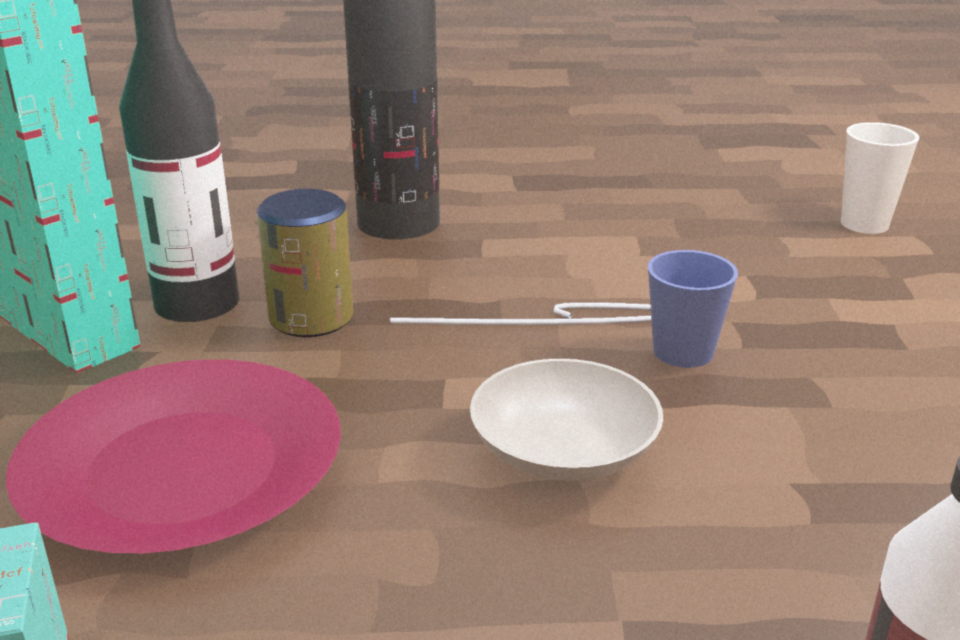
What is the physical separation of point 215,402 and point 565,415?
266 mm

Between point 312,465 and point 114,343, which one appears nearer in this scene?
point 312,465

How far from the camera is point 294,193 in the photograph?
0.881 meters

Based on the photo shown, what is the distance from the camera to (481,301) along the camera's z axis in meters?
0.944

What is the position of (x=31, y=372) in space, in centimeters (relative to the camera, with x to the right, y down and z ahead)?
(-36.3, 4.2, 83.8)

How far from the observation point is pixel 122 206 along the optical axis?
1136mm

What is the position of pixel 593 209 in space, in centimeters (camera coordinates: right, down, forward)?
(12.4, -12.1, 112.9)

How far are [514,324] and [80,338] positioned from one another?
1.174 feet

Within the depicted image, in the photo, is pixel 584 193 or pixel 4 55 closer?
pixel 4 55

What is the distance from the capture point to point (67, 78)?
29.42 inches

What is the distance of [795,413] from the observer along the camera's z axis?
2.582 ft

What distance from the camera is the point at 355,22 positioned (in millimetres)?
965

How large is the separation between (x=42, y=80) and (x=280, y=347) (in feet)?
0.908

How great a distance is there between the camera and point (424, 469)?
0.726 meters

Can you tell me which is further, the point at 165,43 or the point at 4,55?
the point at 165,43

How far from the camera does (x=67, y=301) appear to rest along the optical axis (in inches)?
31.79

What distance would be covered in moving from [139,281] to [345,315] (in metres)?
0.225
